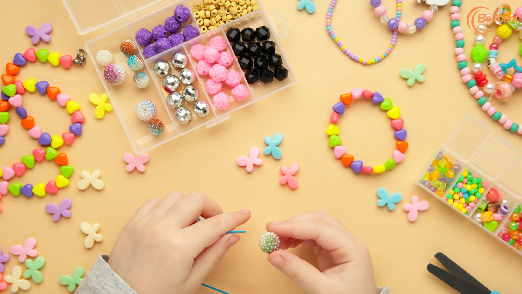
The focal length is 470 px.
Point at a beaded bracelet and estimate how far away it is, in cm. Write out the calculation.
Location: (395, 125)
Edge pixels: (342, 94), (392, 168)
Size in pixels = √((392 - 342)² + (168 - 94)²) = 89 px
Actual size ≈ 6.7 cm
Distance from the camera = focal length · actual size / size in pixels = 470 · 6.7 / 89 = 35.4 cm
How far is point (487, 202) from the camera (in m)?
0.35
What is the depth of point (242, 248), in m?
0.35
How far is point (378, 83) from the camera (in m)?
0.36
